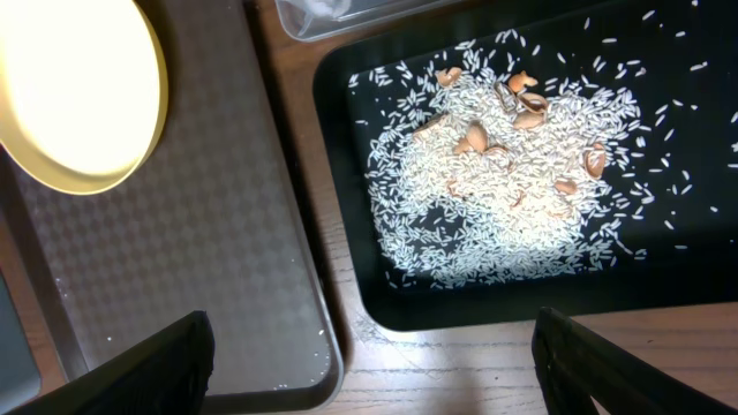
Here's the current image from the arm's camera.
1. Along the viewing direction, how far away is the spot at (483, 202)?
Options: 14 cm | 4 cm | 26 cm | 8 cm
26 cm
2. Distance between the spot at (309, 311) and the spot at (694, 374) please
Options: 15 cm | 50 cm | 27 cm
27 cm
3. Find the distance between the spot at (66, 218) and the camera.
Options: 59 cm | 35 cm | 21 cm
35 cm
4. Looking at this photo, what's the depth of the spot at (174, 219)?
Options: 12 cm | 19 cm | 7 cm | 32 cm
32 cm
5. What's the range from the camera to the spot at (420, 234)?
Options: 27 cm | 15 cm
27 cm
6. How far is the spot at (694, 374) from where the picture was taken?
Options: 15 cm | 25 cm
25 cm
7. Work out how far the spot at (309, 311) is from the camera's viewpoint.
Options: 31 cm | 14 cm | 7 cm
31 cm
